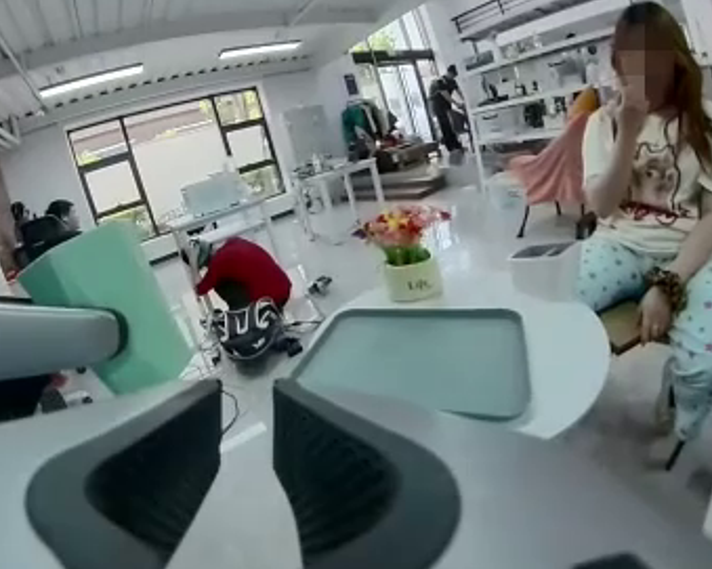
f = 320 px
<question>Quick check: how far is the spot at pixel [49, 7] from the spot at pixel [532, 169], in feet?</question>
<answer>Around 12.7 ft, point to point.</answer>
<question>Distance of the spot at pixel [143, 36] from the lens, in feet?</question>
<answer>Approximately 6.7 ft.</answer>
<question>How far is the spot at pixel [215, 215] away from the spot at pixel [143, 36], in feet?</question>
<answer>~7.1 ft</answer>
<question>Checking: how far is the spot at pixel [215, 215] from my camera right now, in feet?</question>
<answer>It's 6.9 ft away.</answer>
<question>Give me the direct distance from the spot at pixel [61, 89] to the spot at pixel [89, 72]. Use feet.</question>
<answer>They're about 2.1 ft apart.</answer>
